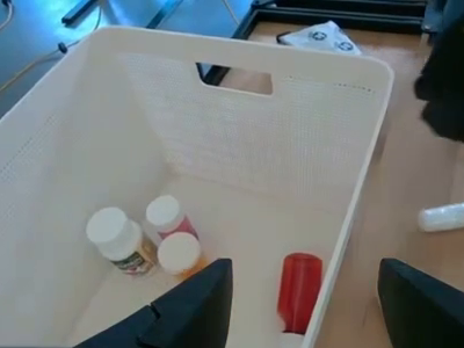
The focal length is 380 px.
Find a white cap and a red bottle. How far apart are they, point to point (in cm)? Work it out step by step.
White cap: pixel (114, 232), depth ≈ 39.1 cm
Red bottle: pixel (302, 265), depth ≈ 40.4 cm
Gap in the image plane ≈ 20.1 cm
Depth gap = 40.4 − 39.1 = 1.3 cm
Straight-line distance = √(gap in the image plane² + depth gap²) = √(20.1² + 1.3²) = 20.1 cm
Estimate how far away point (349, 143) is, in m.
0.364
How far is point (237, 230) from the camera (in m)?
0.482
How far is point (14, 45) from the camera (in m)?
2.442
